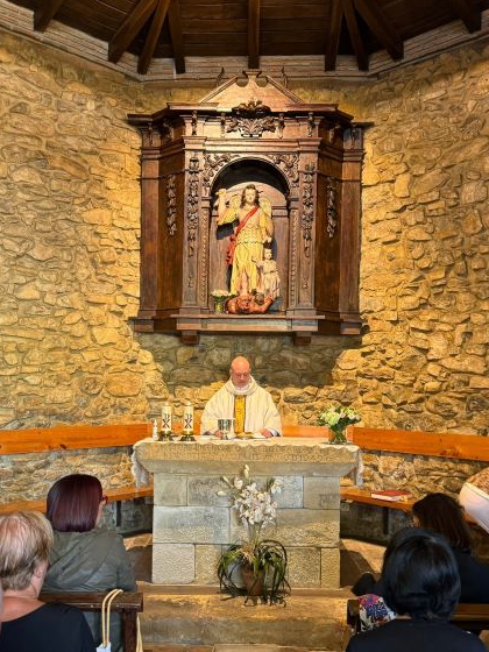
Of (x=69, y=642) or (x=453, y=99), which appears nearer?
(x=69, y=642)

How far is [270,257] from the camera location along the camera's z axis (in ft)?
25.4

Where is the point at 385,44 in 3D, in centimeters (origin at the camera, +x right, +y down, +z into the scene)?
(154, -305, 759)

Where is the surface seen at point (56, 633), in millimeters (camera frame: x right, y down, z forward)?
(-605, 991, 2081)

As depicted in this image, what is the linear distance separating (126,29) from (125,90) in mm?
714

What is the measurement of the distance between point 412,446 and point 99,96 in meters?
5.26

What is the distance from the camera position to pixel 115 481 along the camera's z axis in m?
7.52

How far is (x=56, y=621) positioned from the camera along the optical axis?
6.85 feet

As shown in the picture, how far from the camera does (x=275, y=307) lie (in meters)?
7.74

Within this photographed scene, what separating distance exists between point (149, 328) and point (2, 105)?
2.80 metres

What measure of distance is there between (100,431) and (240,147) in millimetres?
3535

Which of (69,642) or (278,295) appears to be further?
(278,295)

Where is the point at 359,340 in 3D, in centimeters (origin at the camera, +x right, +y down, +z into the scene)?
(134, 18, 788)

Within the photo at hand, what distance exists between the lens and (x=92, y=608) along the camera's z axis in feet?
8.91

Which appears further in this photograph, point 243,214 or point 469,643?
point 243,214

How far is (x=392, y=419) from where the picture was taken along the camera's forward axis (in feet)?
24.6

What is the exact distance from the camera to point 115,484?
7.51 meters

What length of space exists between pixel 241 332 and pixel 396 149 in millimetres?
2691

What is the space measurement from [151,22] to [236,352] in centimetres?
377

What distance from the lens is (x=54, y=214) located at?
7.32 metres

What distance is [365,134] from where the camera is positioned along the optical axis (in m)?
8.01
